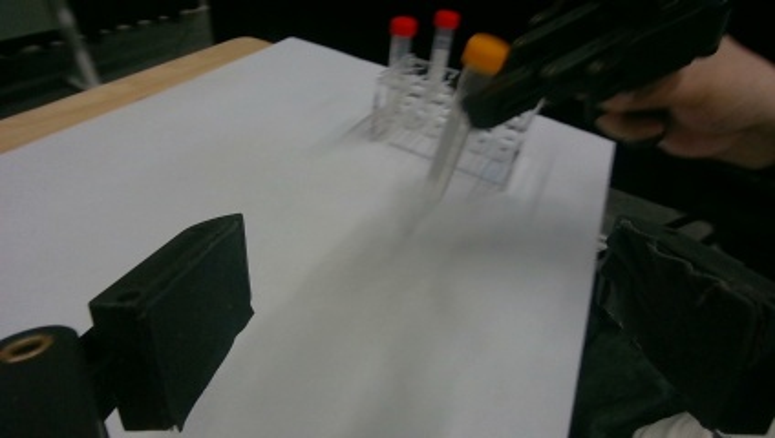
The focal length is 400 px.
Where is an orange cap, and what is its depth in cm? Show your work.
Location: (485, 52)
Edge pixels: (477, 72), (492, 34)
Apparent size = sqrt((492 - 477)^2 + (72 - 34)^2) = 41 px
True size: about 2.2 cm
Distance = focal length * true size / apparent size = 400 * 2.2 / 41 = 21.5 cm
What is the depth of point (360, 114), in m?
0.480
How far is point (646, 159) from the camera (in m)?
1.238
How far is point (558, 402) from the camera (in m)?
0.244
